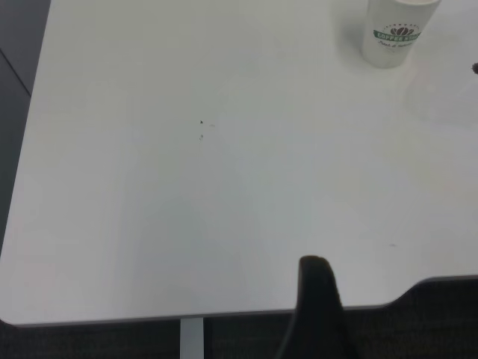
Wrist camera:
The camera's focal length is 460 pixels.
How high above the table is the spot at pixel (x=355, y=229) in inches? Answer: 0.0 in
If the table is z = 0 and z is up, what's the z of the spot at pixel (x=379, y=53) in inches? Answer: 1.0 in
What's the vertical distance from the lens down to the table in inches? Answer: 18.6 in
